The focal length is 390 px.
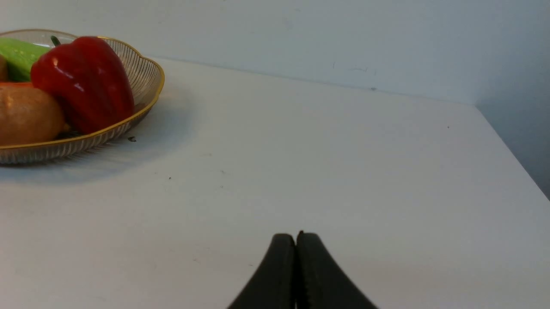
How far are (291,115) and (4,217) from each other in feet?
1.00

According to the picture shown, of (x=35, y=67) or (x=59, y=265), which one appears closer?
(x=59, y=265)

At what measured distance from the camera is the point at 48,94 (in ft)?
1.11

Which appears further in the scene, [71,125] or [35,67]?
[71,125]

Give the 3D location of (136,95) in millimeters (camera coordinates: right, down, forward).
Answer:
(-165, -74, 441)

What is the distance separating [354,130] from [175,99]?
0.22 m

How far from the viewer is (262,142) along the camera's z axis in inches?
16.60

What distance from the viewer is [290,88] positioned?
54.0 cm

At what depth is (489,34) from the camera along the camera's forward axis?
532mm

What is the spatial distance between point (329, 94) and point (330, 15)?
0.339 ft

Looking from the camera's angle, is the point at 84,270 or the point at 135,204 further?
the point at 135,204

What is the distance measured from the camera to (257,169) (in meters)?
0.38

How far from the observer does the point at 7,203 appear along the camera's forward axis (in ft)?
0.99

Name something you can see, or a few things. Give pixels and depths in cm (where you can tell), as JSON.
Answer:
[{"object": "red bell pepper", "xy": [84, 79], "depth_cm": 34.4}, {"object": "gold-rimmed glass plate", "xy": [150, 77]}]

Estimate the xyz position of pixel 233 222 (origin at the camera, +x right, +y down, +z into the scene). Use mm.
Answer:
(-41, 51, 321)

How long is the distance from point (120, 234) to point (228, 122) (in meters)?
0.19

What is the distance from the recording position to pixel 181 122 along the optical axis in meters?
0.43

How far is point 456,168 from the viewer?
436mm
